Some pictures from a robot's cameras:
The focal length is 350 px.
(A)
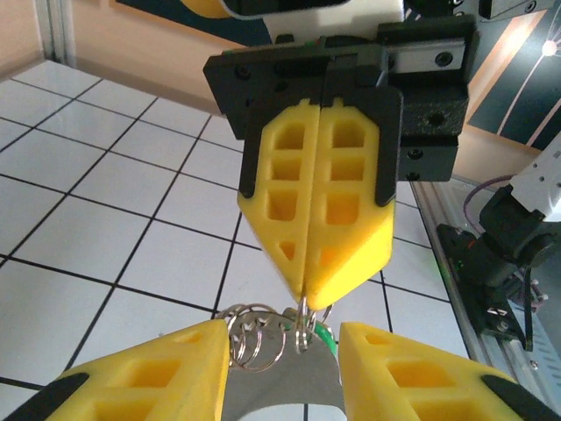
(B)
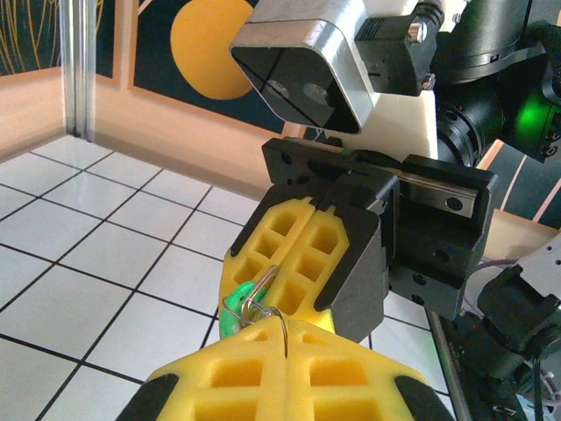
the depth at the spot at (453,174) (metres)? 0.128
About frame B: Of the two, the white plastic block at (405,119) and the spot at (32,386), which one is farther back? spot at (32,386)
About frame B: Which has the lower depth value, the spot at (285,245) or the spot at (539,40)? spot at (285,245)
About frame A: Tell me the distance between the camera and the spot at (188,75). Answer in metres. 0.673
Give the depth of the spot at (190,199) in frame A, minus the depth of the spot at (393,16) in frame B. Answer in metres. 0.358
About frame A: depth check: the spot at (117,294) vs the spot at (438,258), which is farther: spot at (438,258)
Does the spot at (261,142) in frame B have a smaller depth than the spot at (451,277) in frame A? No
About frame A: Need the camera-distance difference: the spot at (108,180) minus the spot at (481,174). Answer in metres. -0.323
